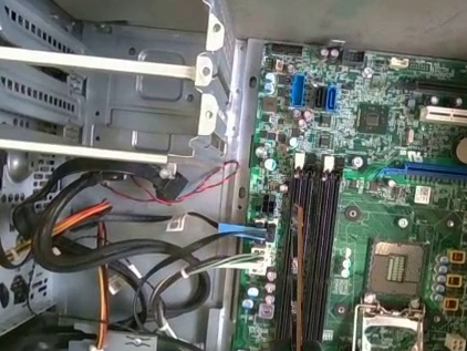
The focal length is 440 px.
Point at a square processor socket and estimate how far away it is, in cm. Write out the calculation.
Position in the image: (397, 261)
Edges: (371, 266), (422, 271)
Size in pixels = sqrt((422 - 371)^2 + (271 - 266)^2) = 51 px
Real size: about 3.9 cm
Depth = focal length * real size / size in pixels = 440 * 3.9 / 51 = 33.6 cm
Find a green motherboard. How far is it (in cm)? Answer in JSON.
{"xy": [452, 151], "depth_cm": 32.6}
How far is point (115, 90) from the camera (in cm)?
33.6
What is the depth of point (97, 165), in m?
0.24
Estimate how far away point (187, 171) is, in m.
0.33
